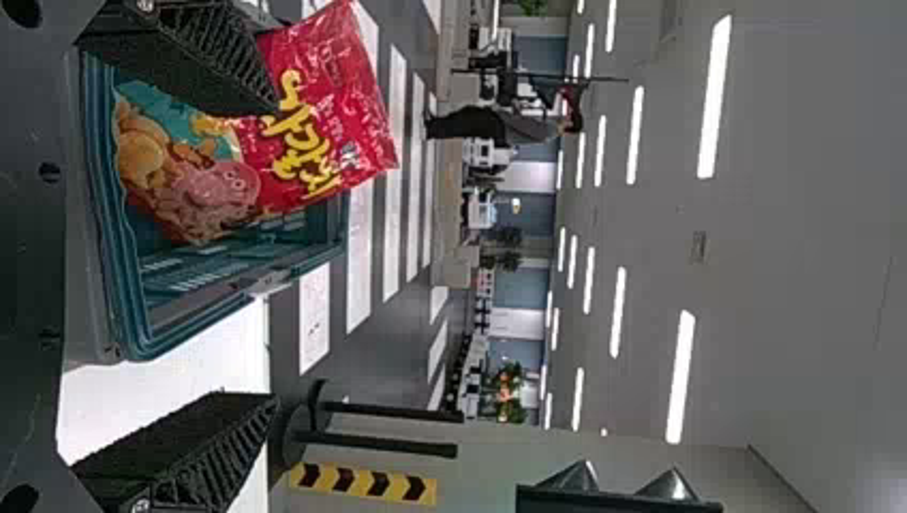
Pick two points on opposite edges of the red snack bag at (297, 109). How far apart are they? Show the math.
True span ≈ 12.5 cm
Opposite edges: (235, 130), (375, 85)
Span in the image = √((375 - 235)² + (130 - 85)²) = 147 px
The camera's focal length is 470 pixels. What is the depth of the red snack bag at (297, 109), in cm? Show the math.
Distance from the camera = focal length · true span / span in the image = 470 · 12.5 / 147 = 40.0 cm
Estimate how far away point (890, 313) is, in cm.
194.8
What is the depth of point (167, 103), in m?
0.331
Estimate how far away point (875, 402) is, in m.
1.991
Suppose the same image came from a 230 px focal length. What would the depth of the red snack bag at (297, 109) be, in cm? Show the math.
Distance from the camera = focal length · true span / span in the image = 230 · 12.5 / 147 = 19.6 cm
